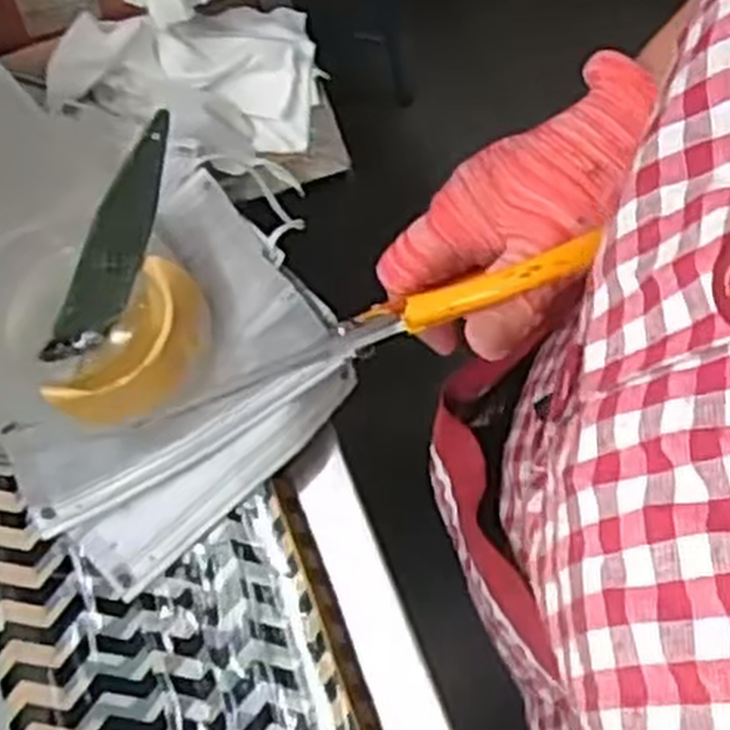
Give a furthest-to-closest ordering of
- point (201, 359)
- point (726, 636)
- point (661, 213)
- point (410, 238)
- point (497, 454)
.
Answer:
1. point (201, 359)
2. point (497, 454)
3. point (410, 238)
4. point (661, 213)
5. point (726, 636)

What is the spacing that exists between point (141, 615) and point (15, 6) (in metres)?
0.365

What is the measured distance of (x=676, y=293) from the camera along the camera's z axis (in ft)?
0.743

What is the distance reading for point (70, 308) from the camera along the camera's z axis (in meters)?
0.478

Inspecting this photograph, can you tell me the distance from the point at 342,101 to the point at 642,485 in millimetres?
1234

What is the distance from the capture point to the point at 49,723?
0.495m

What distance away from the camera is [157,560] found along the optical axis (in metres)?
0.509

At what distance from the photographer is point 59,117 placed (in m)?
0.576

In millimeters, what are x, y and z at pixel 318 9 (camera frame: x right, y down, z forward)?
(-61, -466, 1277)

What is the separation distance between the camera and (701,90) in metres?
0.240

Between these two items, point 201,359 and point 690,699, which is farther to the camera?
point 201,359

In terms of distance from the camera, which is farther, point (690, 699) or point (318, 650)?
point (318, 650)

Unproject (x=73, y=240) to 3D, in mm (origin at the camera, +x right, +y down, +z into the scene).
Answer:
(-141, -61, 492)

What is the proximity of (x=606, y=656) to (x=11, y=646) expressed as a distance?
37.5 centimetres

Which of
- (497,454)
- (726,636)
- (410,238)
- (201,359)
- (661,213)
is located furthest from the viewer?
(201,359)

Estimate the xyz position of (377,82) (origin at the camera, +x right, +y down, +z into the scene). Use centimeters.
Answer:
(1.8, -40.3, 138.4)

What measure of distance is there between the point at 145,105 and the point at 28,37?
0.112 metres

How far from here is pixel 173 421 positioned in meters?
0.513

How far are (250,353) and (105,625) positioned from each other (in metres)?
0.150

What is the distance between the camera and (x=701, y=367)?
0.708 feet

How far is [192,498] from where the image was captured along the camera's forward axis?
0.512 metres

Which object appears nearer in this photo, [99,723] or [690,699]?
[690,699]

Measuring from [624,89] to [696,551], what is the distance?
0.687 feet
